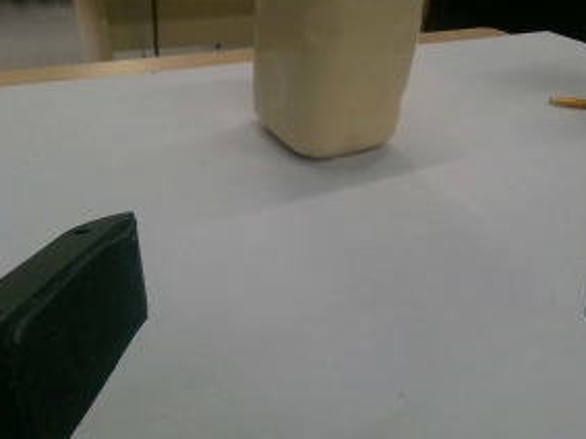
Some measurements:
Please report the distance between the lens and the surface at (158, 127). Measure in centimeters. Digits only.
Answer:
31.7
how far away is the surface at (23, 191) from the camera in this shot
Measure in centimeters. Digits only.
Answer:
24.6
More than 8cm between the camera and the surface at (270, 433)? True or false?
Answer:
True.
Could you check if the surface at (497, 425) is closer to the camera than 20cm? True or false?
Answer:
True.
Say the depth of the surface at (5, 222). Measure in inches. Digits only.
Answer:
8.8
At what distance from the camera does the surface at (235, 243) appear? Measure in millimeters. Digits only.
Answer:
223
